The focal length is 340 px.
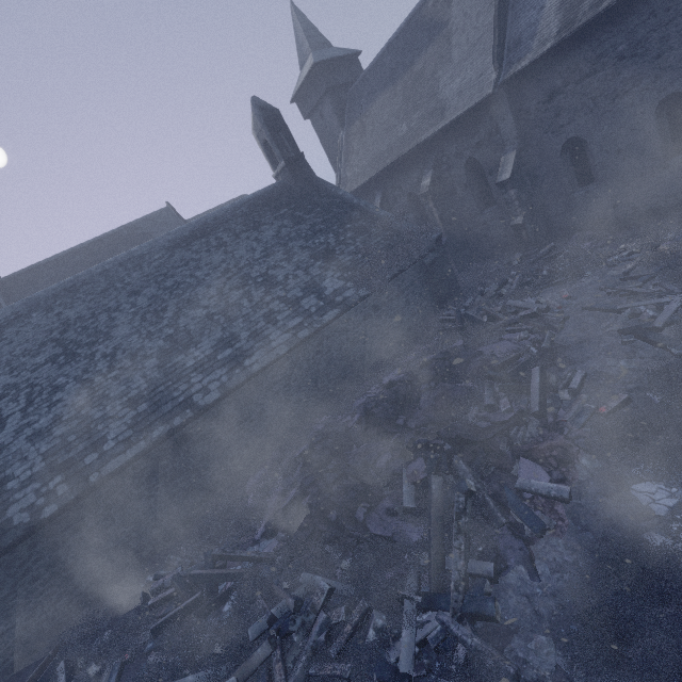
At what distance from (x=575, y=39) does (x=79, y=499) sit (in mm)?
20783

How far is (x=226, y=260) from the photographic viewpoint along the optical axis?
48.0 feet

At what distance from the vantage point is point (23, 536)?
8609 millimetres

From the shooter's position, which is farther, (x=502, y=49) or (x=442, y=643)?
(x=502, y=49)

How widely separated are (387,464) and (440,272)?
383 inches

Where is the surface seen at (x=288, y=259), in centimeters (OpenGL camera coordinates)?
(-226, 350, -1462)

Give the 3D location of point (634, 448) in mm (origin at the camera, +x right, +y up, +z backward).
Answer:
(4920, -1795, -5715)

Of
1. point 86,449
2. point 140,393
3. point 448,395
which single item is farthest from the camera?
point 140,393

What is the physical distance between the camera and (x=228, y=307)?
514 inches

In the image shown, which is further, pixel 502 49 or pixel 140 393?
pixel 502 49

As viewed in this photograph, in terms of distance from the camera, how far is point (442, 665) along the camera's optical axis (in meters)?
4.37

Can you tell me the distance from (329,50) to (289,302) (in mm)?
21899

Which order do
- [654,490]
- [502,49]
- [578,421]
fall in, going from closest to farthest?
[654,490], [578,421], [502,49]

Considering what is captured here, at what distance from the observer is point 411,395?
9.84m

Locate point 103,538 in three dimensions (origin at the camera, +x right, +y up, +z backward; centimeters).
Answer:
(-665, -555, -957)

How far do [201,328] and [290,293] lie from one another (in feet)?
11.6

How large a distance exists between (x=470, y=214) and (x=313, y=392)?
1251 cm

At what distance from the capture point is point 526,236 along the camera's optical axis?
48.0ft

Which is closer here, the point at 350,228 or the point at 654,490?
the point at 654,490

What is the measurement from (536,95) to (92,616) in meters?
21.9

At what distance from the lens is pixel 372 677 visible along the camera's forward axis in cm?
465

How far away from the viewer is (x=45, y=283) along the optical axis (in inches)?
896

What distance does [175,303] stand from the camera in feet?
43.3
